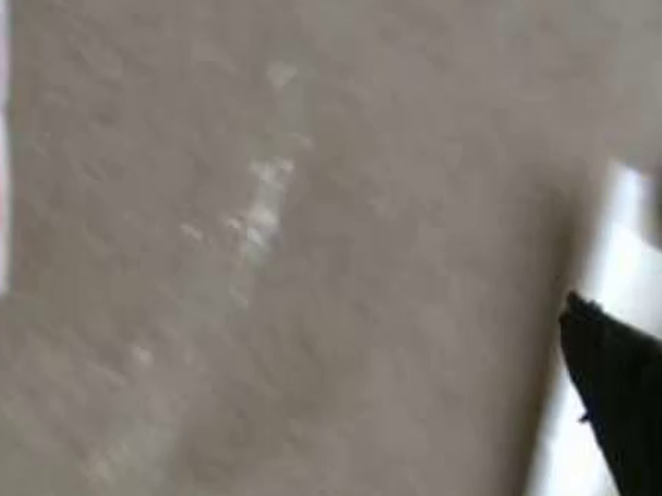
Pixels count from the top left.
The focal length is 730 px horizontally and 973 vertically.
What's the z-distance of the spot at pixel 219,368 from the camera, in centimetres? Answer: roughly 36.4 cm
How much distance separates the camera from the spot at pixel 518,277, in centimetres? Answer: roughly 48.8 cm
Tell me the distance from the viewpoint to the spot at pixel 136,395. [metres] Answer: roughly 0.338 m
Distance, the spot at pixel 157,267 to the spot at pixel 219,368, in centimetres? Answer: roughly 5.3 cm
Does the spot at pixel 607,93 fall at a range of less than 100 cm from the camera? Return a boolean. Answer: true
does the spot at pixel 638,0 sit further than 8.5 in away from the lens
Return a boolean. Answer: true
